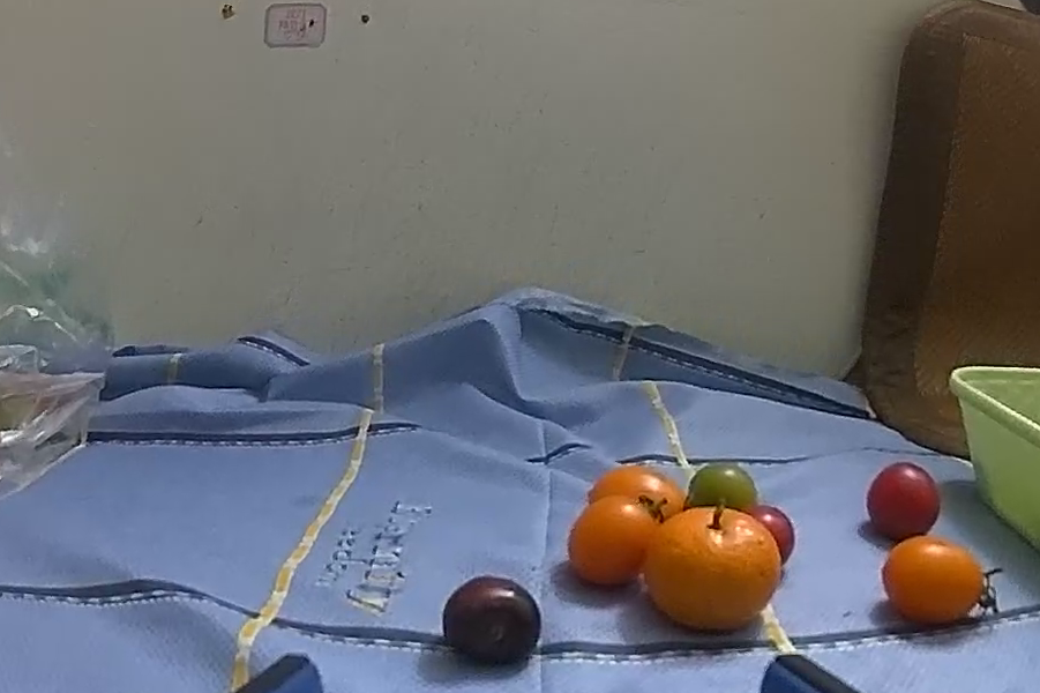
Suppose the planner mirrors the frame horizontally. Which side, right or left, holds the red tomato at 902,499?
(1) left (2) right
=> 1
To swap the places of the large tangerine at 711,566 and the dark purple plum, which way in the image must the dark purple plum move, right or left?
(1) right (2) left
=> 1
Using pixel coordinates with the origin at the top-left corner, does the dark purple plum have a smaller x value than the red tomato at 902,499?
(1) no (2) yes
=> 2
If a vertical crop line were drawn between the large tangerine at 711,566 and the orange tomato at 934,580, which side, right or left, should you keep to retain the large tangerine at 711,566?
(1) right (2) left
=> 2
